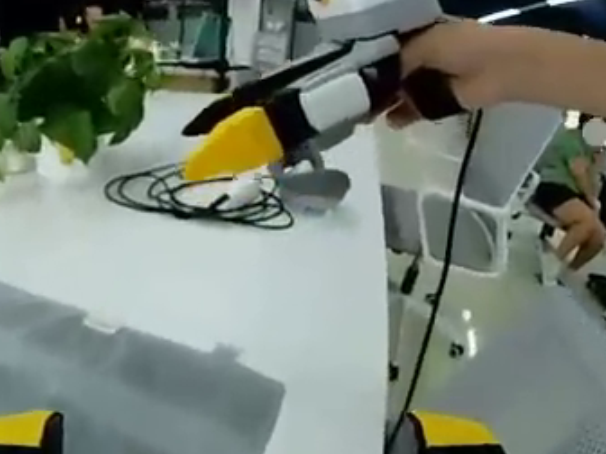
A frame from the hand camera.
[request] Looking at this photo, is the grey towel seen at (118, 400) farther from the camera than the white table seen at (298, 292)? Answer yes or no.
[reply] No
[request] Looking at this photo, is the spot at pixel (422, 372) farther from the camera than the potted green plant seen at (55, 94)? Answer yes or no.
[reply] Yes
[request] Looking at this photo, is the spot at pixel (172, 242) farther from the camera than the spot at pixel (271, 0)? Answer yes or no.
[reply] No
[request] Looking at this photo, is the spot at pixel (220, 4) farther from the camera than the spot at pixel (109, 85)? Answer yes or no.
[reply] Yes
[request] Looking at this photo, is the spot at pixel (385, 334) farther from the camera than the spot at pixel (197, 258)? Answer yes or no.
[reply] No
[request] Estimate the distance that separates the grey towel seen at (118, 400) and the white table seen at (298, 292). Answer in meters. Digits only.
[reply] 0.228
